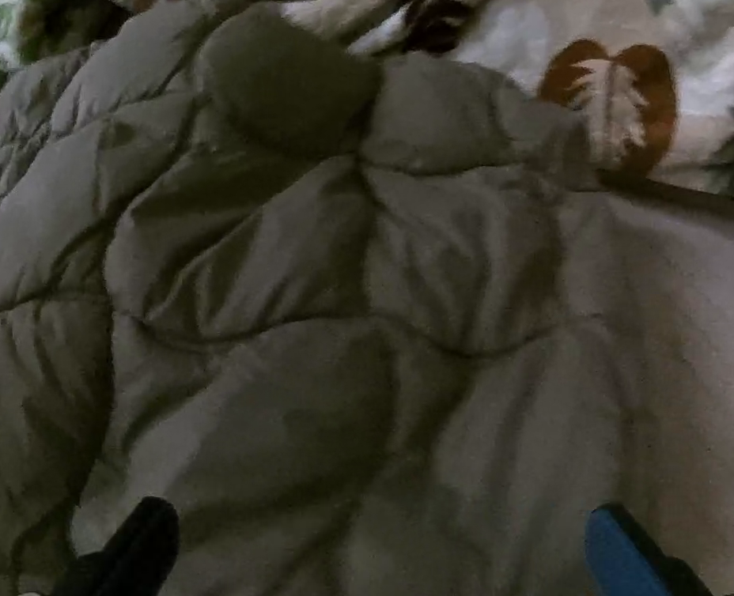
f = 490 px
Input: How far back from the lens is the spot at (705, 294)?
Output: 0.316 meters
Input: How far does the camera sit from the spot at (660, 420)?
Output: 0.253 meters
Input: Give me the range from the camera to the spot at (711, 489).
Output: 0.223 meters
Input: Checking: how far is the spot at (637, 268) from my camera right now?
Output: 0.330 meters
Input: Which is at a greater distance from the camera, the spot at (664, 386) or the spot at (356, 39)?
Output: the spot at (356, 39)
